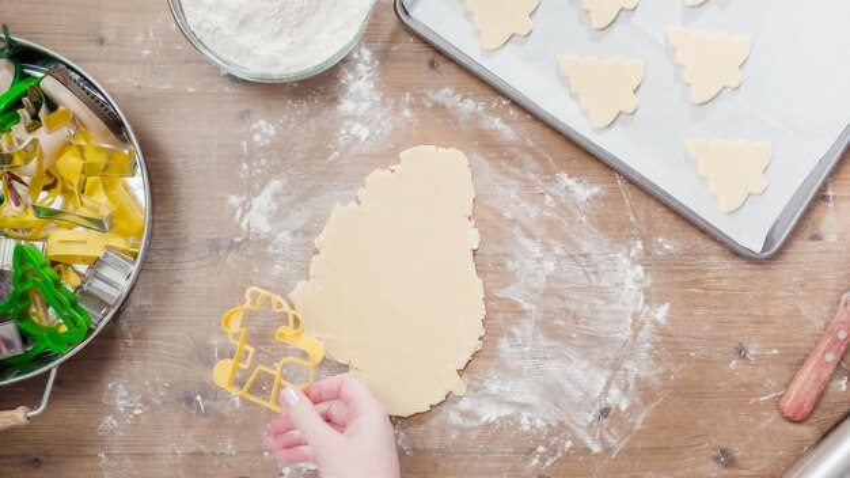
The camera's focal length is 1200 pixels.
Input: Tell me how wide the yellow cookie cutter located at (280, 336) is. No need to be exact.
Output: 88 mm
